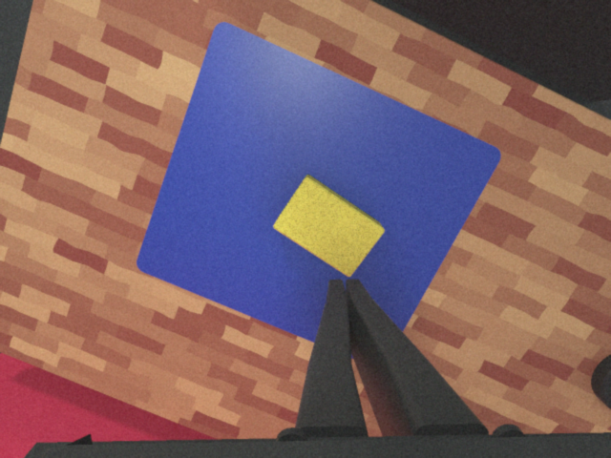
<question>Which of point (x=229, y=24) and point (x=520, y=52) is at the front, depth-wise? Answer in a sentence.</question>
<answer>The nearer one is point (x=229, y=24).</answer>
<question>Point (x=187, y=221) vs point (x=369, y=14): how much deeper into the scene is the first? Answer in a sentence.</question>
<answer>Point (x=187, y=221) is 0.067 m farther back.</answer>
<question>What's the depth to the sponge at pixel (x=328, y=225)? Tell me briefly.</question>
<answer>0.435 m from the camera.</answer>
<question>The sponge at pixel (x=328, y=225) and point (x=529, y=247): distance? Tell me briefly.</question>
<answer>Best guess: 0.264 m.</answer>
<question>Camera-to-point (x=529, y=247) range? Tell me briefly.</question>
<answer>0.474 m.</answer>
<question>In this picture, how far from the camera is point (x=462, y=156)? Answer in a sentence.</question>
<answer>I'd estimate 0.448 m.</answer>
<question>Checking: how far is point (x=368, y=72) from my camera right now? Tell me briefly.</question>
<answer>About 0.430 m from the camera.</answer>
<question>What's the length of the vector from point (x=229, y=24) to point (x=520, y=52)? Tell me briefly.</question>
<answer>approx 0.905 m</answer>
